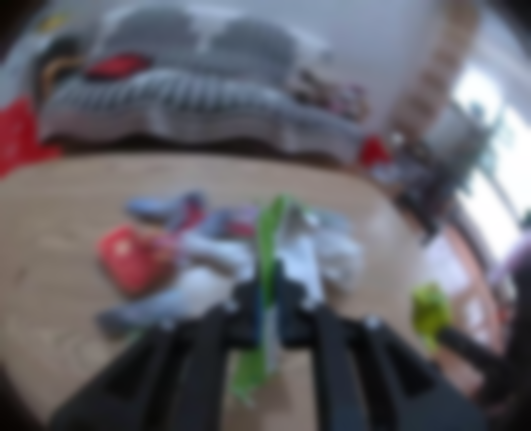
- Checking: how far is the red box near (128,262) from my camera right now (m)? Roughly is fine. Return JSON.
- {"answer_m": 0.19}
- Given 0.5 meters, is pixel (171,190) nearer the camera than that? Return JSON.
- {"answer": true}
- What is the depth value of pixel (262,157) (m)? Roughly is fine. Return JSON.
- {"answer_m": 0.89}
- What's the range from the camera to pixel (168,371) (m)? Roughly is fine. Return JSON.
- {"answer_m": 0.04}
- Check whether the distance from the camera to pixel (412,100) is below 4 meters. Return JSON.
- {"answer": true}
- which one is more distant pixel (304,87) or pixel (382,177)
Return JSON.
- {"answer": "pixel (382,177)"}
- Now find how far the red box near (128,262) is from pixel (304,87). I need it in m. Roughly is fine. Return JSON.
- {"answer_m": 1.00}
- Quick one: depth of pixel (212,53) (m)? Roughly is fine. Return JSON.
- {"answer_m": 0.87}
